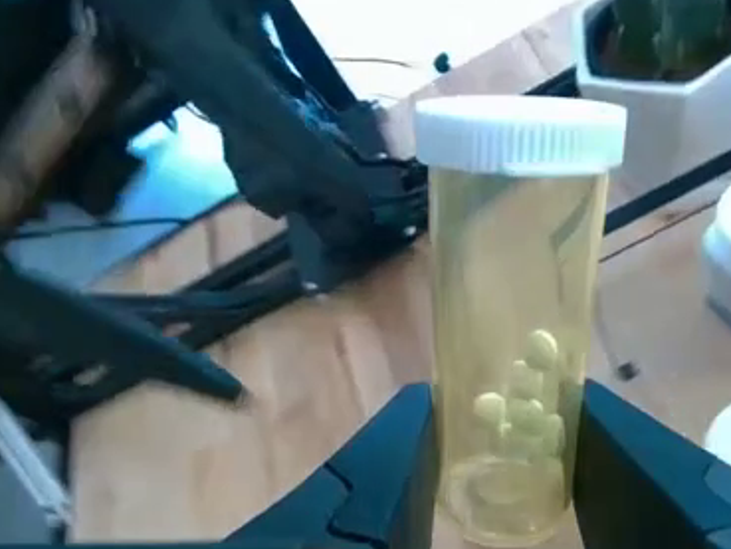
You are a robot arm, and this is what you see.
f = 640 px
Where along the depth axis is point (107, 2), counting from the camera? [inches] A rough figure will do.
5 in

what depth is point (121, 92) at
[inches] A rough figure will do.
6 in

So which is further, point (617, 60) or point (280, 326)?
point (280, 326)

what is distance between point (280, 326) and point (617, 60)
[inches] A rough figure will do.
15 in

